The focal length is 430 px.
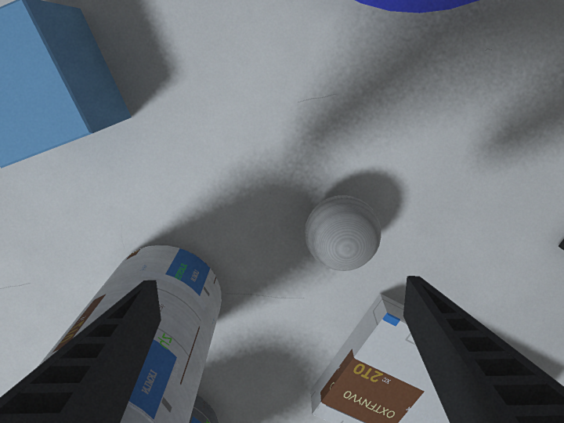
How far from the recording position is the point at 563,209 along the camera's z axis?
9.53 inches

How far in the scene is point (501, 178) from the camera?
23.6cm

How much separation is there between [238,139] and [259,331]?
0.123 metres

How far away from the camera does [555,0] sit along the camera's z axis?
0.206m

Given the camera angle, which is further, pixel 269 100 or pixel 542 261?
pixel 542 261

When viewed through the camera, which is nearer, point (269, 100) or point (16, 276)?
point (269, 100)

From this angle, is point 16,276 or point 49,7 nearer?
point 49,7

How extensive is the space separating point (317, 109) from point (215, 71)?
56mm

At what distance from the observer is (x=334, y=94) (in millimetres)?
223

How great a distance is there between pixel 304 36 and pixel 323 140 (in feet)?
0.174

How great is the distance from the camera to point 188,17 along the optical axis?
8.32 inches

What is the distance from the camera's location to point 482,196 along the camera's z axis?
24.0 cm

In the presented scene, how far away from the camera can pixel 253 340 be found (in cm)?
27.6

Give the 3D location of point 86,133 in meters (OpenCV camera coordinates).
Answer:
(-0.083, -0.033, 0.182)

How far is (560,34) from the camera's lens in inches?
8.31

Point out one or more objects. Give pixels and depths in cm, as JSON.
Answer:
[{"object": "box", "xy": [377, 374], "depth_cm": 25.7}, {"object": "can", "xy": [175, 333], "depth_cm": 18.9}, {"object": "ball", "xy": [342, 233], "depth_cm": 20.8}, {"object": "block", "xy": [51, 80], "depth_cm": 17.5}]

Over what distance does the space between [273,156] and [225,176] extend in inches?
1.16

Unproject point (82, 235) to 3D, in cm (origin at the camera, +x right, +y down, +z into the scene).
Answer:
(-11.7, 1.4, 25.3)
